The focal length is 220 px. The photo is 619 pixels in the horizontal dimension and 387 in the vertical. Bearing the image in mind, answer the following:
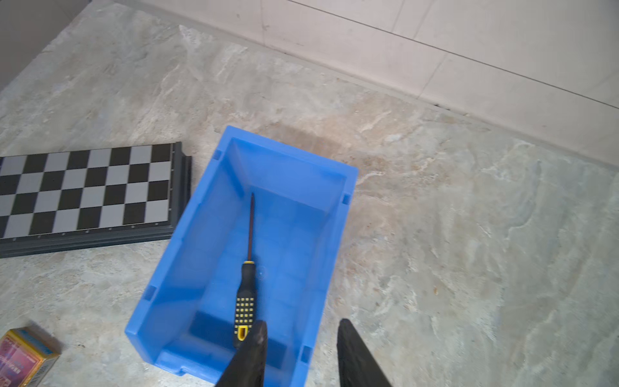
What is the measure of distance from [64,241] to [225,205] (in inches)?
7.97

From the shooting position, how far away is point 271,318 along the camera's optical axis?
0.926ft

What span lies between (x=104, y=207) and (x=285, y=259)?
24.7cm

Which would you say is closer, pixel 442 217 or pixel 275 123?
pixel 442 217

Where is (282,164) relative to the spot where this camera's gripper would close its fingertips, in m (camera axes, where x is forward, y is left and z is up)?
(0.158, 0.025, 0.088)

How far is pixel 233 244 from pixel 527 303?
418mm

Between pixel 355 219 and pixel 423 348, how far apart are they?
176 millimetres

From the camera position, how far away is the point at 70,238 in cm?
26.7

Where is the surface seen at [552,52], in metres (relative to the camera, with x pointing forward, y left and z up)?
(0.307, -0.353, 0.194)

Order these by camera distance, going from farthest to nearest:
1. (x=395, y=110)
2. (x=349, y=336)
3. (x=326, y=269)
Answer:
(x=395, y=110) > (x=326, y=269) > (x=349, y=336)

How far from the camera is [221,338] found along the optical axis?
27.5 centimetres

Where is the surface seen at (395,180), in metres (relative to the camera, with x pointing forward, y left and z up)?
(0.355, -0.151, 0.029)

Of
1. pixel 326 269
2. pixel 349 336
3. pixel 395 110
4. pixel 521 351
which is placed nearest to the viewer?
pixel 349 336

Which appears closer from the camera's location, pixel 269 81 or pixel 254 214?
pixel 254 214

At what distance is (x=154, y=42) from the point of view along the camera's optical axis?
1.449 ft

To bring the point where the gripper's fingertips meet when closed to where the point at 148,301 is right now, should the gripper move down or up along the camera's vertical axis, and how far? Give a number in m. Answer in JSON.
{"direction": "down", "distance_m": 0.031}

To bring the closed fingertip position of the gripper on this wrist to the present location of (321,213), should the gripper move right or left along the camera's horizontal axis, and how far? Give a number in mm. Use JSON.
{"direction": "right", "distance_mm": 26}

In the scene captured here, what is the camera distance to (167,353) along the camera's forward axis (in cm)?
22.2

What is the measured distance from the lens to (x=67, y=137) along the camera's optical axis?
36.3 cm

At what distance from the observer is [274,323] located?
11.04 inches

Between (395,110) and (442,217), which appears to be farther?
(395,110)

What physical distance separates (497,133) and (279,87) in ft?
1.342

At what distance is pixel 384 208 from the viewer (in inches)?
13.28

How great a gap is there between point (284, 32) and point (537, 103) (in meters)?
0.451

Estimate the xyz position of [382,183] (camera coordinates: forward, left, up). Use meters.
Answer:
(0.352, -0.129, 0.023)

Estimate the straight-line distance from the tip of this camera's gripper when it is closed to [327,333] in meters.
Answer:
0.218

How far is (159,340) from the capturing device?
0.213 m
